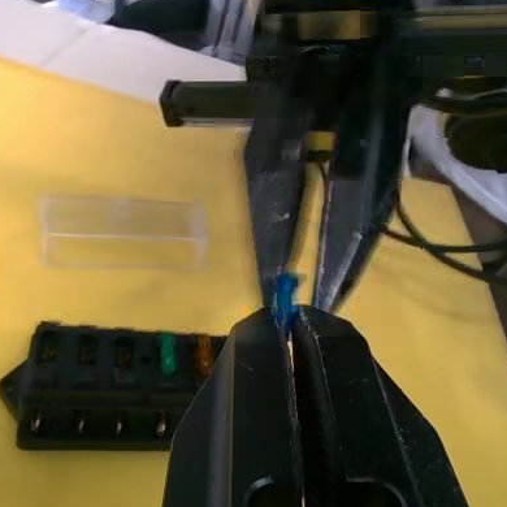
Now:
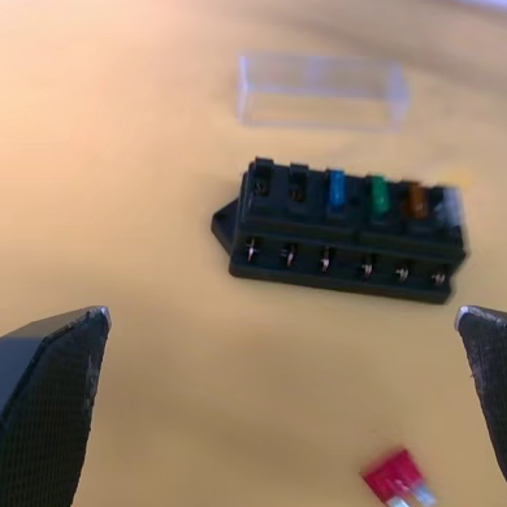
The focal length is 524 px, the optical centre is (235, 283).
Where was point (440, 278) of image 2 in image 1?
hidden
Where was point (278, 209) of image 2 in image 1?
[64, 378]
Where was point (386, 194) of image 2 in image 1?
[173, 354]
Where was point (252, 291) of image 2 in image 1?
[43, 463]
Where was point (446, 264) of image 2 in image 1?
hidden
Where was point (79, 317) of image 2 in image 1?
on the gripper
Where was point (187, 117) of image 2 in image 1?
out of view
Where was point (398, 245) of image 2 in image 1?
[189, 402]
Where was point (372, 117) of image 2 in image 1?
[176, 256]
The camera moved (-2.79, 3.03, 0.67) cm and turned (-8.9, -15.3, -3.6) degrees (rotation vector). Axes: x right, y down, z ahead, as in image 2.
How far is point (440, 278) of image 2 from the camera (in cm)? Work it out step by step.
In image 1: hidden, so can't triangulate
Depth by eye: about 21.4 cm
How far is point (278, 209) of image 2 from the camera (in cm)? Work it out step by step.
In image 1: (64, 378)
Lens distortion: small
With the camera's turn undone = (64, 378) rotated by (8.9, 15.3, 3.6) degrees = (208, 287)
Disparity in y = 287 - 209 = 78 px
Pixels from centre = 287 - 283 = 4 px
Depth = (focal length * move down - pixels from centre * move ahead) / disparity = (524 * 3.03 - 4 * 0.67) / 78 = (1587.72 - 2.68) / 78 = 1585.04 / 78 = 20.3 cm
